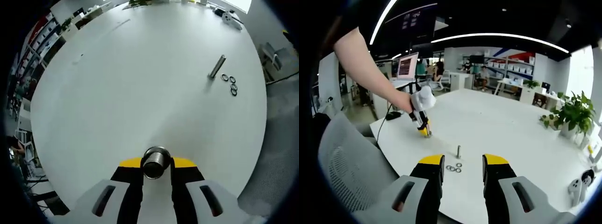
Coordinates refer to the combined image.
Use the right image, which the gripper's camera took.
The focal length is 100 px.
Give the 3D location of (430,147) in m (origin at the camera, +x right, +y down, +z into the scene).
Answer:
(-0.110, 0.139, 0.353)

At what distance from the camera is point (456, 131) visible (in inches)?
18.13

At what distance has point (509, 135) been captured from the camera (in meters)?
0.444

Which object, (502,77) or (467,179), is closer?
(467,179)

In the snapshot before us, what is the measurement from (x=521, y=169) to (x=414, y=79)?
86.6 centimetres

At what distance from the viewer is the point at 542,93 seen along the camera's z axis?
202.6 centimetres

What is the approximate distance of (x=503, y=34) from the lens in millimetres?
2528

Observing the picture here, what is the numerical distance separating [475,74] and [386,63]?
15.855ft

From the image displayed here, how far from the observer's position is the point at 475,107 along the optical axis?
2.435 ft

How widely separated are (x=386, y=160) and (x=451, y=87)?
11.919 feet

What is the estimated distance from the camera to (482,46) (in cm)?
466.3

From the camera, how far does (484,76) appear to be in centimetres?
423.7

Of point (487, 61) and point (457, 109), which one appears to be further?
point (487, 61)

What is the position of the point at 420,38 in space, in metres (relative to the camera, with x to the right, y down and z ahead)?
(-0.313, -0.594, 0.585)

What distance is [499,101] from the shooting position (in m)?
0.915

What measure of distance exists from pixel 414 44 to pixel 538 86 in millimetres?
3271

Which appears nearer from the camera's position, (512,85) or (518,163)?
(518,163)
